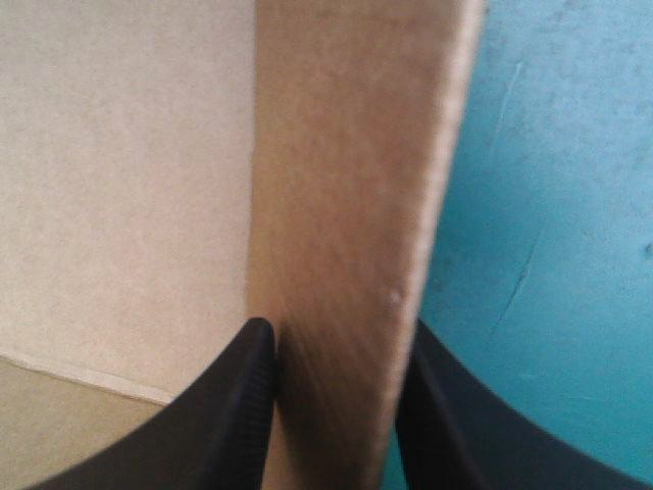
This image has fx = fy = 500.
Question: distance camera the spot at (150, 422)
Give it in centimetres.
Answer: about 7.7 cm

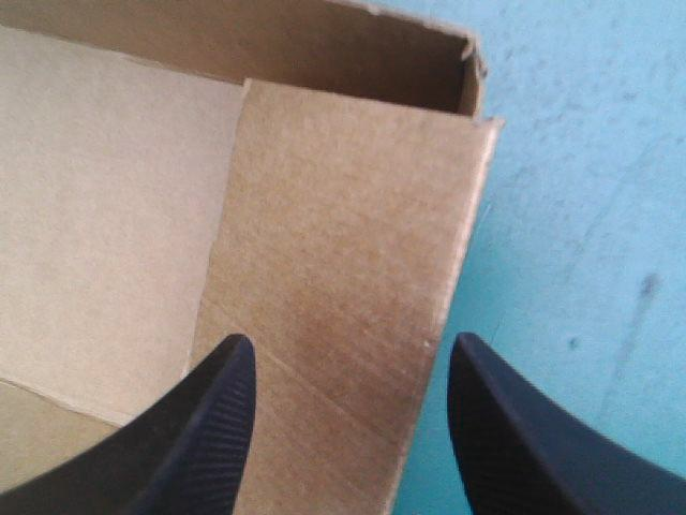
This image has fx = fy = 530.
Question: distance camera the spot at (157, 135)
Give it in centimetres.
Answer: about 25.6 cm

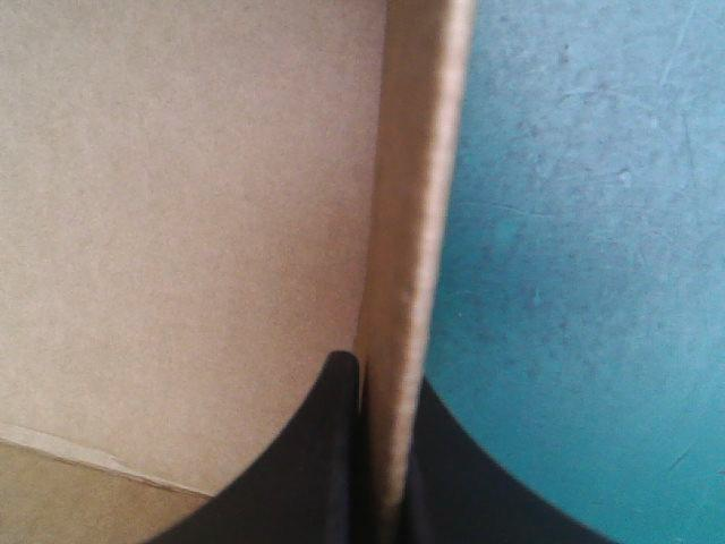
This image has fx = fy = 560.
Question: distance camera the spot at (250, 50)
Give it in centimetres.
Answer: about 17.0 cm

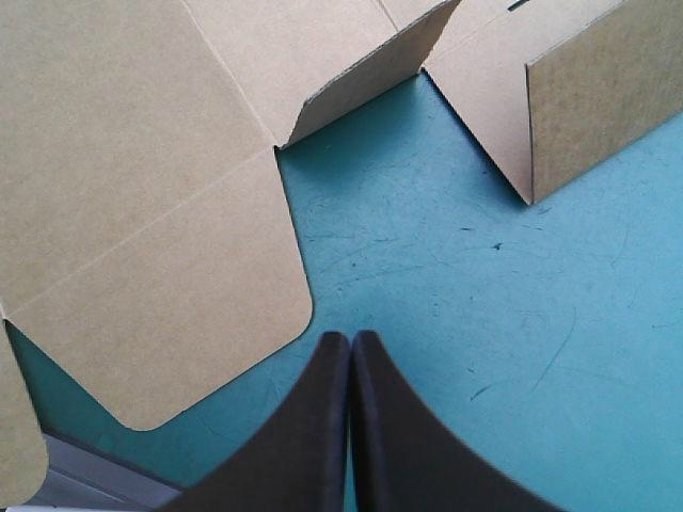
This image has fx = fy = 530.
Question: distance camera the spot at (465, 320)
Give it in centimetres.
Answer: about 29.3 cm

